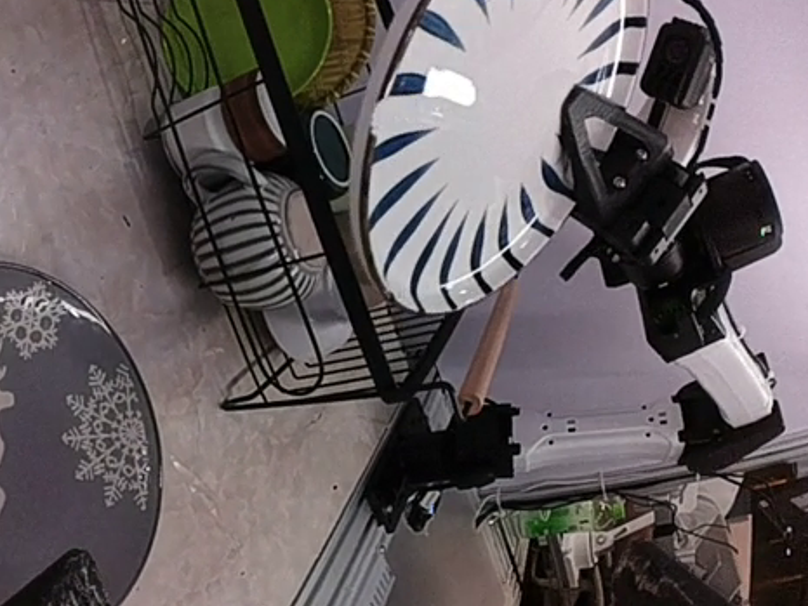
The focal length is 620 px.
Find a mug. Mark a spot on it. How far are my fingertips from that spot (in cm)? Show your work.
Where the fingertips would meet: at (357, 584), depth ≈ 9.4 cm
Mug: at (252, 237), depth ≈ 41.7 cm
Forward = object depth − fingertip depth = 41.7 − 9.4 = 32.3 cm
Right of the fingertips ≈ -6.8 cm
Down from the fingertips ≈ -8.1 cm
Straight-line distance = √(forward² + right² + down²) = √(32.3² + (-6.8)² + (-8.1)²) = 34.0 cm
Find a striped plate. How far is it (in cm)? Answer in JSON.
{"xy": [534, 11], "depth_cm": 22.0}
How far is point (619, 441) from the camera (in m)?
0.60
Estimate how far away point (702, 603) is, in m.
0.07
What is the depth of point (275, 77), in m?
0.35
